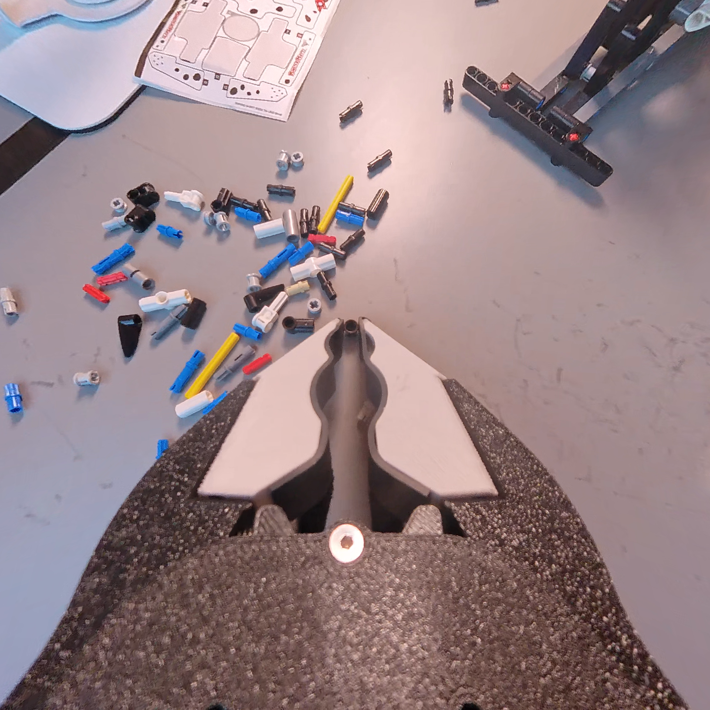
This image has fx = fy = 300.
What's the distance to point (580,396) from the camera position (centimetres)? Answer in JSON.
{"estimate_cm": 14.5}

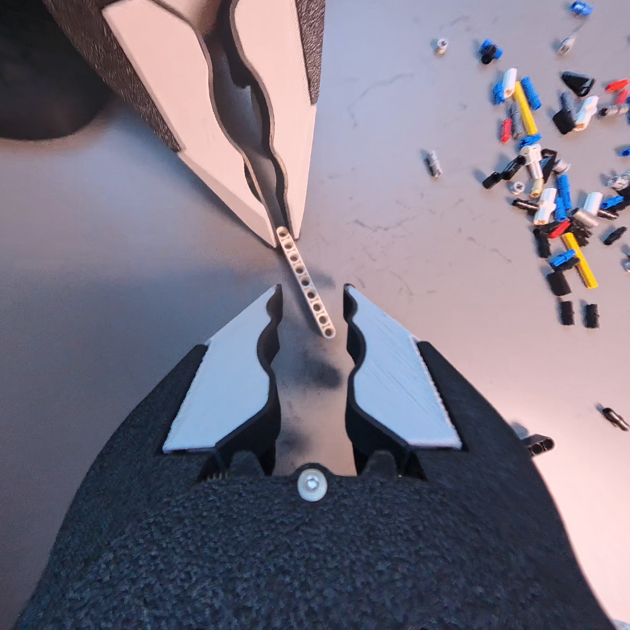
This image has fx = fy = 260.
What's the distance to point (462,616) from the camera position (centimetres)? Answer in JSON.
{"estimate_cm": 3.8}

